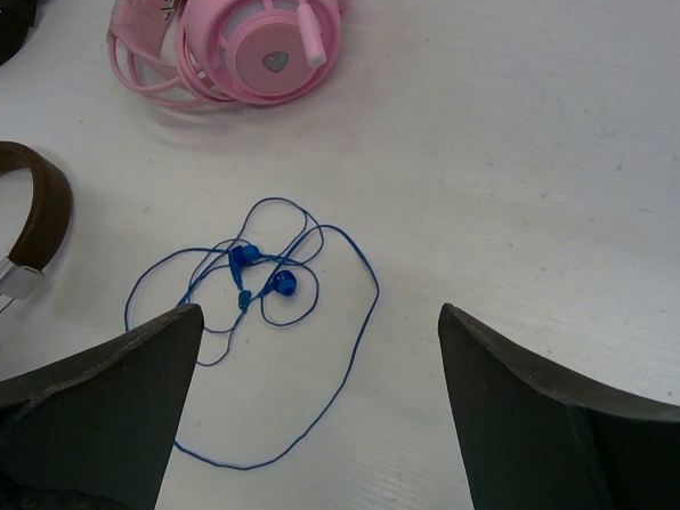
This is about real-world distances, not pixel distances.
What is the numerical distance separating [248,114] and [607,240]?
27.5cm

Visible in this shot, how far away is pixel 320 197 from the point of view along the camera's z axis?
32.6 cm

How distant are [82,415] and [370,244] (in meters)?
0.239

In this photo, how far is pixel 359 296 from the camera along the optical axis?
0.979 feet

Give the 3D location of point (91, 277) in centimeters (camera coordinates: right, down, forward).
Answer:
(-20.2, 1.9, 36.0)

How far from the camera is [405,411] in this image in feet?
0.890

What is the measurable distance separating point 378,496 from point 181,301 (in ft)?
0.626

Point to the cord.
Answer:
[243,299]

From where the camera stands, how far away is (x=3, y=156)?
1.299 ft

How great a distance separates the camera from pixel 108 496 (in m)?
0.090

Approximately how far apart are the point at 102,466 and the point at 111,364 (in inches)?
0.79

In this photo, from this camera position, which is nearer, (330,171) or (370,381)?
(370,381)

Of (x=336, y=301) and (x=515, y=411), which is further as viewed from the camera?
(x=336, y=301)

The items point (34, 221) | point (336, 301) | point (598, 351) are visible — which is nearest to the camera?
point (598, 351)

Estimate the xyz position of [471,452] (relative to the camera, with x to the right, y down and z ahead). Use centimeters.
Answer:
(3.5, 5.3, 11.7)

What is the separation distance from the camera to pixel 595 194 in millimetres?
277

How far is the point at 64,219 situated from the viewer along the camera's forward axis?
374 mm

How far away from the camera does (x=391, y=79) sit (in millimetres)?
338
